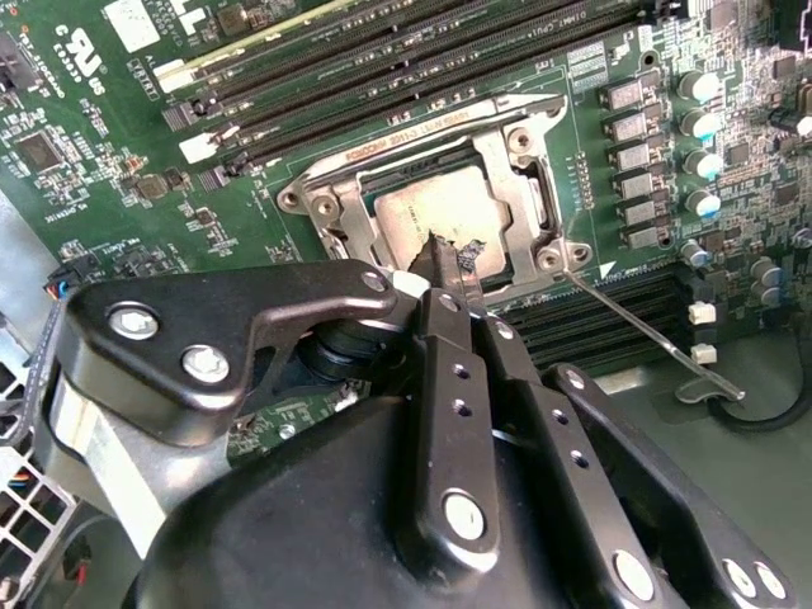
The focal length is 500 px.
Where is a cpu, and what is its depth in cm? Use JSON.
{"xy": [426, 211], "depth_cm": 17.3}
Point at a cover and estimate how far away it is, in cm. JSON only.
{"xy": [523, 190], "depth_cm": 16.9}
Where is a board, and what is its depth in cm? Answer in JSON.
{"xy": [100, 216], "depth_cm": 18.2}
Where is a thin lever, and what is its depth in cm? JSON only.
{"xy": [652, 333], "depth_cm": 19.9}
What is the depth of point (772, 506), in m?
0.16
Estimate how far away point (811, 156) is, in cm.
17.3
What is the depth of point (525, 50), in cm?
15.2
